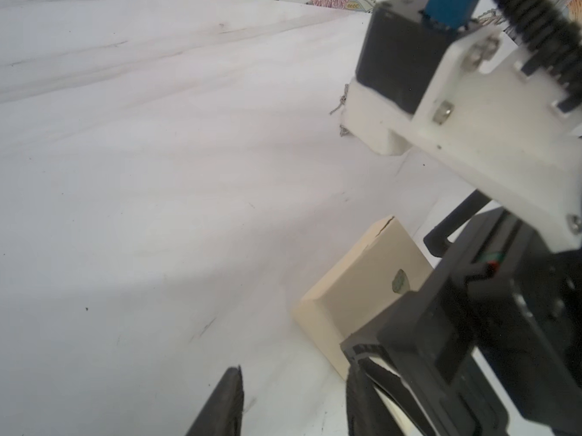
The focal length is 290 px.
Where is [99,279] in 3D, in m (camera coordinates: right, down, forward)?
(-0.125, 0.038, 0.193)

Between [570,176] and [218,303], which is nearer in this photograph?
[570,176]

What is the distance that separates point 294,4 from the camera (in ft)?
1.457

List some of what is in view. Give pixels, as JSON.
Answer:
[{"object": "thin necklace strand", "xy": [341, 103]}]

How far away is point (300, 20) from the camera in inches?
16.76

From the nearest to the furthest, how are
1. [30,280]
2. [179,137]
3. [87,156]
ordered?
[30,280], [87,156], [179,137]

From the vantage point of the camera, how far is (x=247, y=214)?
0.242 meters

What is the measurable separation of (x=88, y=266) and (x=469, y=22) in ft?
0.765

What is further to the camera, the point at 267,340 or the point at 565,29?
the point at 267,340

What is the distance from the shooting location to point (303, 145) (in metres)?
0.298

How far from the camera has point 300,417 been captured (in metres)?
0.180

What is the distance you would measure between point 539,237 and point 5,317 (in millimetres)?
259

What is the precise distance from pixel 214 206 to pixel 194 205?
1.5cm

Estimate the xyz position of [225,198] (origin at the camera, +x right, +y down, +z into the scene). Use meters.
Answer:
(-0.055, -0.015, 0.245)

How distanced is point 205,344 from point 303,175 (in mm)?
160

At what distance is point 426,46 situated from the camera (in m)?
0.086

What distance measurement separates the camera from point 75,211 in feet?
0.695

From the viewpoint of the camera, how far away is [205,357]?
18.4cm
